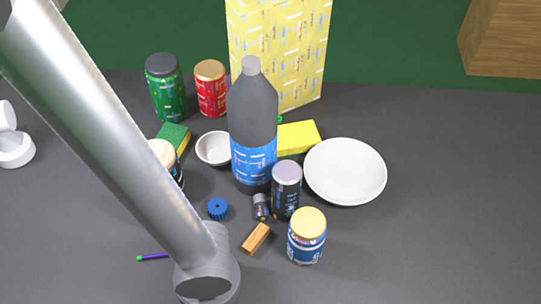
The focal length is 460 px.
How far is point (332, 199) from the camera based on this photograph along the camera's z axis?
0.893 m

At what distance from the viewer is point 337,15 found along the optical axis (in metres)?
2.381

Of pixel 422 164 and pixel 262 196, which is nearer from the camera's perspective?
pixel 262 196

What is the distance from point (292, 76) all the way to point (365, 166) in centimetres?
24.4

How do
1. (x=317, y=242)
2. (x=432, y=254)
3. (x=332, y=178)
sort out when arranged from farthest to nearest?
(x=332, y=178) > (x=432, y=254) > (x=317, y=242)

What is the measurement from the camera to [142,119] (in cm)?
103.7

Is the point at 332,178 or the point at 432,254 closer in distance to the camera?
the point at 432,254

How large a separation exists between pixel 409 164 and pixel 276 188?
1.085 feet

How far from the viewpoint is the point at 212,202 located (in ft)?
2.871

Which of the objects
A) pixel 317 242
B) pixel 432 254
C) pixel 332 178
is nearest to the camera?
pixel 317 242

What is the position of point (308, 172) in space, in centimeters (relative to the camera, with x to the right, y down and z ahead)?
(7.5, 4.1, 91.1)

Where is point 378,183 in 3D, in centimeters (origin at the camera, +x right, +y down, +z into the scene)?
(21.3, 6.2, 89.8)

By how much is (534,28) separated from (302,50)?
142.4 centimetres

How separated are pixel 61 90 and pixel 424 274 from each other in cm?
67.8

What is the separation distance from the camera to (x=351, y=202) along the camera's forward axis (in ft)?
2.905

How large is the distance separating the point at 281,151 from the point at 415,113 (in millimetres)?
340

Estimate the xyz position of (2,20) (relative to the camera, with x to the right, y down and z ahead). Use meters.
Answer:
(-0.178, -0.087, 0.304)

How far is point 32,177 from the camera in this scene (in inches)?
36.85

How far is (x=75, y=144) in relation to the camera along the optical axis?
43.2 cm

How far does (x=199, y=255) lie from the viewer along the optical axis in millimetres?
651

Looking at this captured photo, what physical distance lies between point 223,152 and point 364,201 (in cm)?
31.6

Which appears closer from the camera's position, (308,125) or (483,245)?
(483,245)

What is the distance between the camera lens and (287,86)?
989mm
